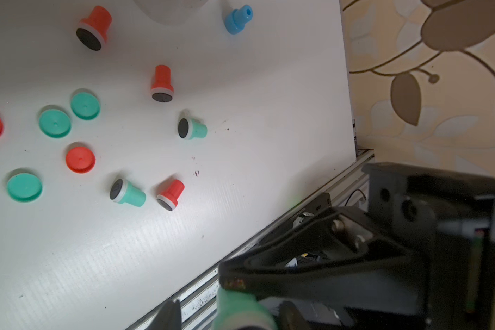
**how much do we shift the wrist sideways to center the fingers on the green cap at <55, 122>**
left 17.3 cm

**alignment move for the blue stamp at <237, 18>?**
right 1.1 cm / up 12.6 cm

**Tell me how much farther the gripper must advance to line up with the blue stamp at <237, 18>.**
31.1 cm

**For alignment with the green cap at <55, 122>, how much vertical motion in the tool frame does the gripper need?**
up 3.0 cm

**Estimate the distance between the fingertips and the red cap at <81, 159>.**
23.2 cm

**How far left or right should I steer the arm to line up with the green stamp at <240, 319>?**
right 0.4 cm

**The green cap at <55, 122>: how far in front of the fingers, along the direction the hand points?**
17.1 cm

